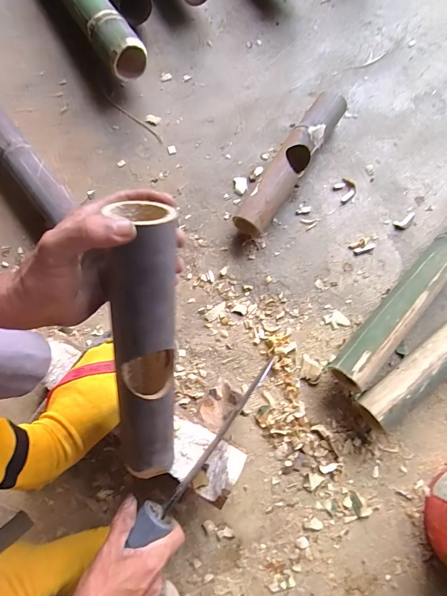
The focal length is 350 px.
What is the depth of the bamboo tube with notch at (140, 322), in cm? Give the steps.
Edge pixels: (140, 201), (140, 477)
Physical size ≈ 25.2 cm
Size in pixels = 477 − 201 = 276 px
Depth = focal length × physical size ÷ size in pixels = 350 × 25.2 ÷ 276 = 32.0 cm
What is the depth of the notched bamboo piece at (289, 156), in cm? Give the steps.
Edge pixels: (338, 93), (241, 234)
Physical size ≈ 27.6 cm
Size in pixels = √((338 − 241)² + (234 − 93)²) = 171 px
Depth = focal length × physical size ÷ size in pixels = 350 × 27.6 ÷ 171 = 56.5 cm
